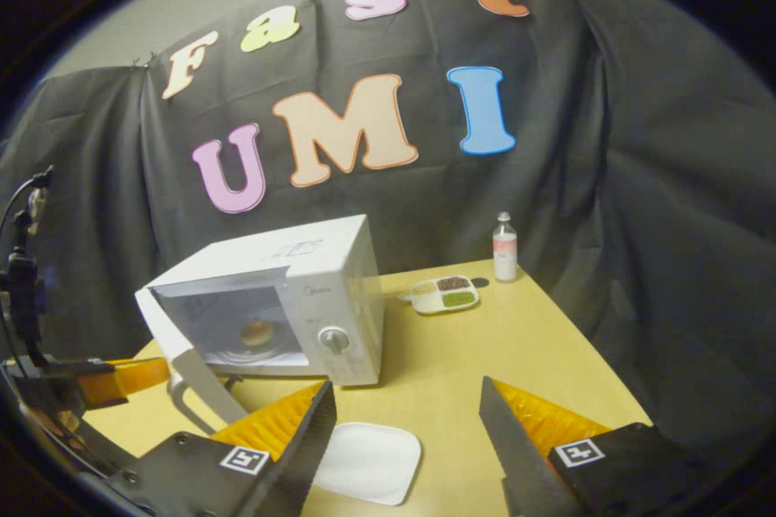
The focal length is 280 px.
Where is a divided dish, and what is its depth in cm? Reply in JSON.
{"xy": [445, 293], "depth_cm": 67.2}
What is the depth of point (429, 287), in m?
0.714
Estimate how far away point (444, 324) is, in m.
0.571
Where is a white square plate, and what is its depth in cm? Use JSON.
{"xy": [370, 461], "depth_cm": 28.7}
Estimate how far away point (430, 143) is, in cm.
66.9
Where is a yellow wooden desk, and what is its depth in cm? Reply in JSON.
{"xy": [456, 359], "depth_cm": 46.7}
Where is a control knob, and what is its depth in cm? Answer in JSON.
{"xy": [335, 340], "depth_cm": 37.3}
